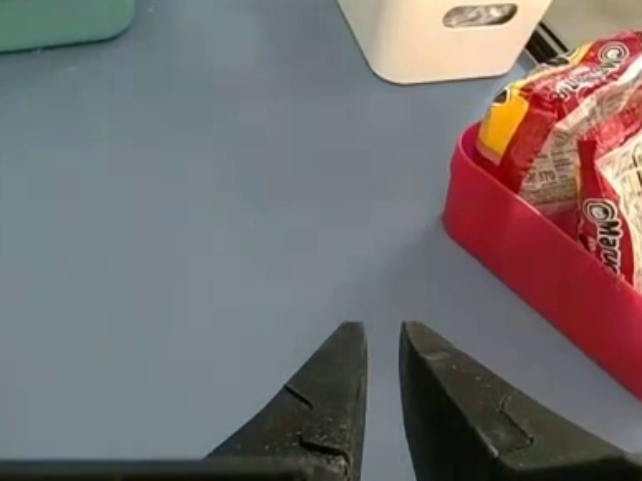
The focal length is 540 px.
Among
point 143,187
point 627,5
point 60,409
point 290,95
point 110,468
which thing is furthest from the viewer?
point 627,5

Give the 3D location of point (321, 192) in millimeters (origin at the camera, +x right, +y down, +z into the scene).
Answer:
(1, -31, 354)

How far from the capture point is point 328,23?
0.466m

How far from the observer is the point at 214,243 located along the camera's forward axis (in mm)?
321

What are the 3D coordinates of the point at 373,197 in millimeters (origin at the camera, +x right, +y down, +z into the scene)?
(34, -28, 356)

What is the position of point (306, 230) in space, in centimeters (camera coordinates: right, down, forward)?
(-0.8, -0.6, 33.5)

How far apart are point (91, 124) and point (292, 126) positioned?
0.133 metres

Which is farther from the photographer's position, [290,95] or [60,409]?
[290,95]

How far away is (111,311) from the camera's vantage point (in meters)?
0.290

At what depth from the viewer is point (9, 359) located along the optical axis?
270 millimetres

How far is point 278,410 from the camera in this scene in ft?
0.230

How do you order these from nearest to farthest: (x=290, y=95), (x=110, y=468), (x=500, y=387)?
1. (x=110, y=468)
2. (x=500, y=387)
3. (x=290, y=95)

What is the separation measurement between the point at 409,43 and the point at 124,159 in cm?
21.2

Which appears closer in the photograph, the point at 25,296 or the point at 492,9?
the point at 25,296

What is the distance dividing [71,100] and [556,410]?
1.194 feet

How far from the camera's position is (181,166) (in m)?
0.354

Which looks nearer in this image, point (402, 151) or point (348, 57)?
point (402, 151)

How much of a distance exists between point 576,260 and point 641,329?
0.046 metres

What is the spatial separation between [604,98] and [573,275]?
0.094 m

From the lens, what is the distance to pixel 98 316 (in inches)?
11.32

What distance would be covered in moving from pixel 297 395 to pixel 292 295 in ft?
0.767

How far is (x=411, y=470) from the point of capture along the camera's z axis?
0.259m

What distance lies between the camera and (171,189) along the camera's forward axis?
1.123 feet
